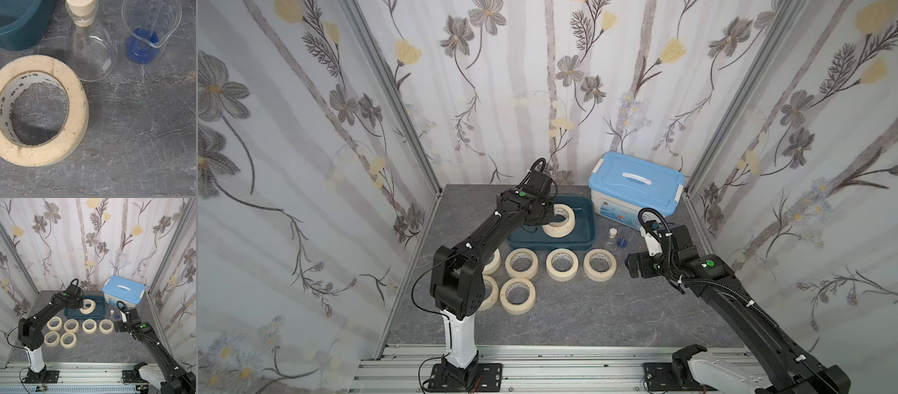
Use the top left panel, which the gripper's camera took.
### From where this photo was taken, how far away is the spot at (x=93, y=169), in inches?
About 10.5 in from the camera.

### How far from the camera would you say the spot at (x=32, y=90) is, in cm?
Depth: 29.7 cm.

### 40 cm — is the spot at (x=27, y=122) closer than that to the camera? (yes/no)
Yes

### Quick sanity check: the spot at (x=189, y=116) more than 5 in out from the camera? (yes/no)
Yes

